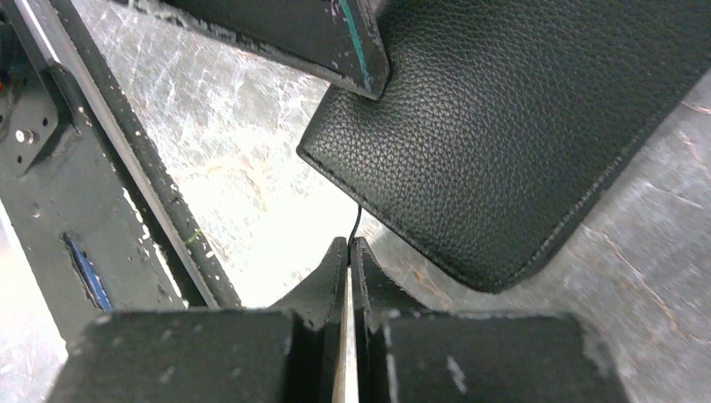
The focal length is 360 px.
distance from camera to point (275,262) ... 18.8 cm
viewer distance to point (325,267) ... 10.6 cm
point (543,90) depth ... 12.4 cm
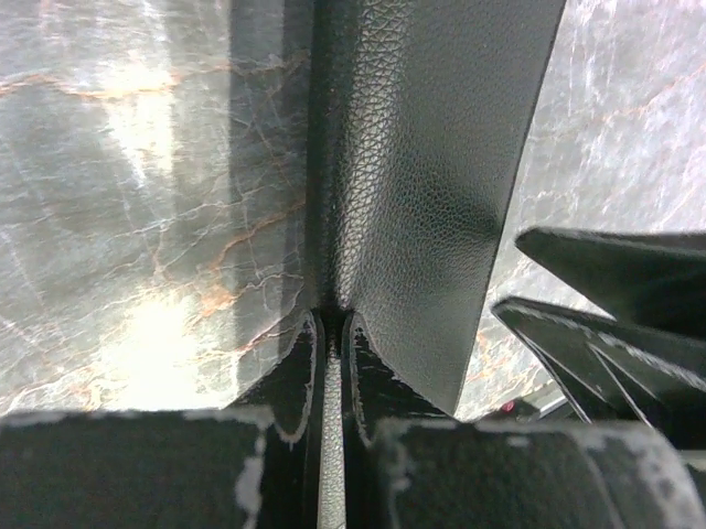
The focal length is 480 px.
distance from camera to point (673,219) ... 41.7 cm
viewer distance to point (691,451) ... 17.5 cm
point (10,291) depth ... 12.2 cm
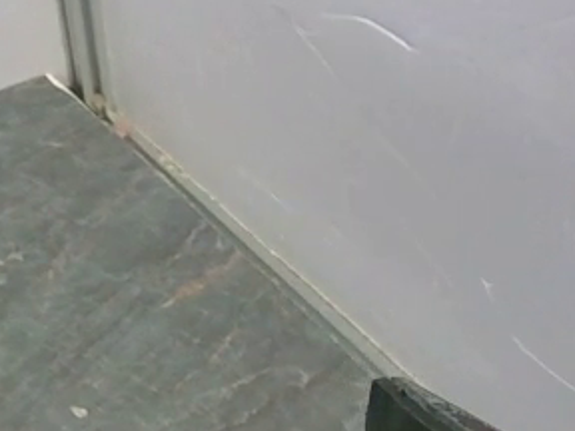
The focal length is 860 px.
distance from camera to point (116,194) ... 62.1 cm
viewer distance to point (276,206) ... 59.9 cm
point (80,154) depth ... 66.2 cm
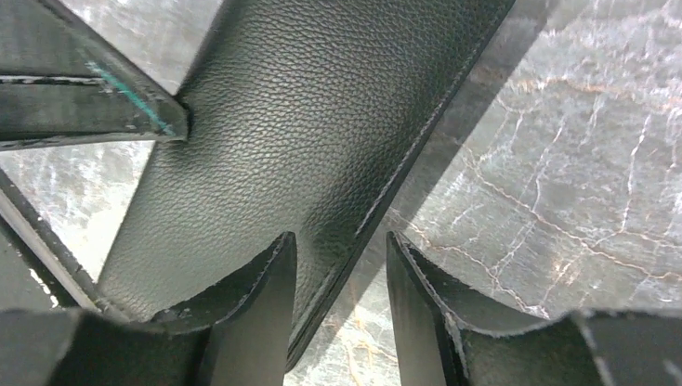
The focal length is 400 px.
distance from camera to point (267,135) ... 16.8 cm
viewer distance to point (239,224) ... 17.4 cm
point (282,351) depth ... 11.1 cm
